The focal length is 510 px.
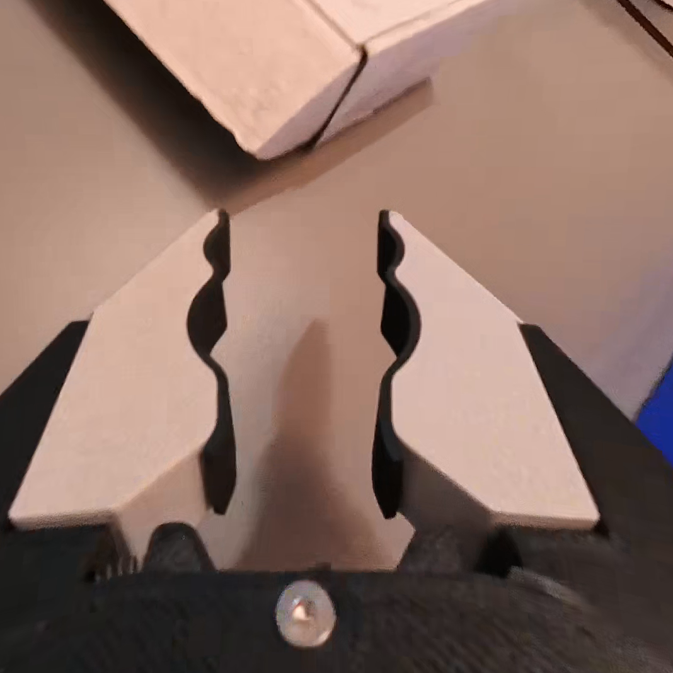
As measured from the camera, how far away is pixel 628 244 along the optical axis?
27.7 centimetres

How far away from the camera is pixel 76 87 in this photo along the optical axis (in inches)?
6.65

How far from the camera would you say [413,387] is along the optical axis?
0.082 m

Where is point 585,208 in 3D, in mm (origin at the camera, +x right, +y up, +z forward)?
(132, 71, 272)

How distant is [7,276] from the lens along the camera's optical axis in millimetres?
143

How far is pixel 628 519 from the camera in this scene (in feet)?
0.224

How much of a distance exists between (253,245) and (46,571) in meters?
0.136

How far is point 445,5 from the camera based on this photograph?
188mm

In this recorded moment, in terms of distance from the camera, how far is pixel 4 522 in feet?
0.206

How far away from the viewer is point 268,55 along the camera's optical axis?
0.509 ft

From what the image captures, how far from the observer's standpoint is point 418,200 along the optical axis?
22.3 cm

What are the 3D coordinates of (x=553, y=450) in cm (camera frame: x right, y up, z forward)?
(2.9, -1.5, 7.5)

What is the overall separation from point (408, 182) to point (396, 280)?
0.447ft

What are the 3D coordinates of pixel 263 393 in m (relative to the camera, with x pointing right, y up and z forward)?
(-0.024, -0.017, 0.166)
